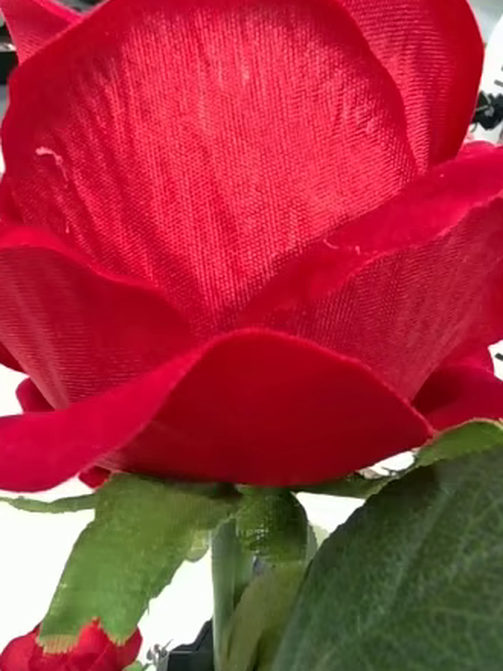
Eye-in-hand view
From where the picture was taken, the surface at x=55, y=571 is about 416 mm away.
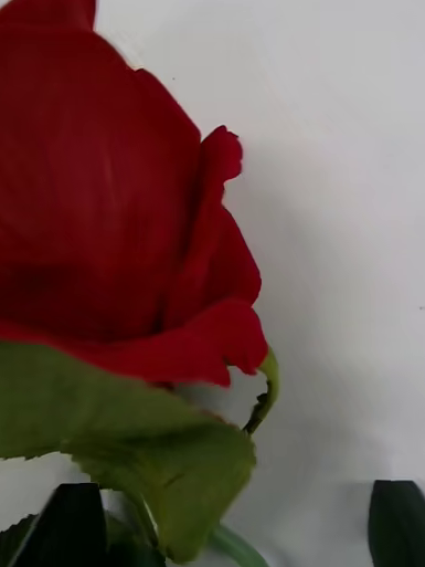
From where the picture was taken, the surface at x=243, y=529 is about 108 mm away.
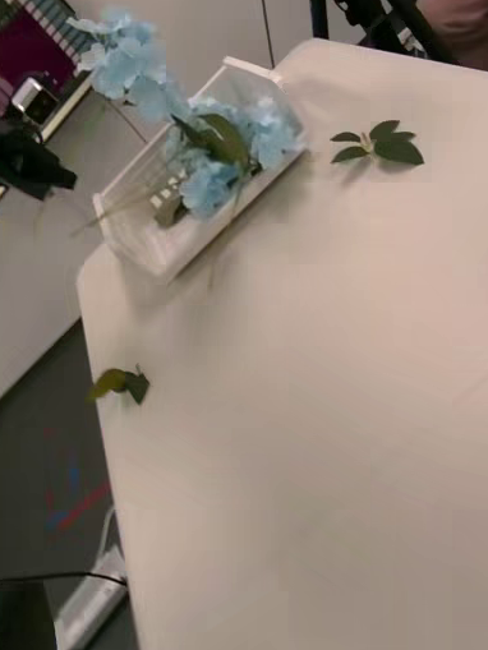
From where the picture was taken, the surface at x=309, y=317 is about 605 mm away.
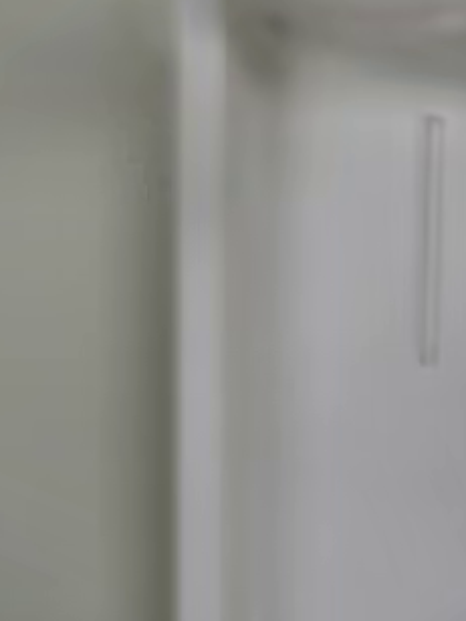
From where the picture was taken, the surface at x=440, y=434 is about 243 mm away.
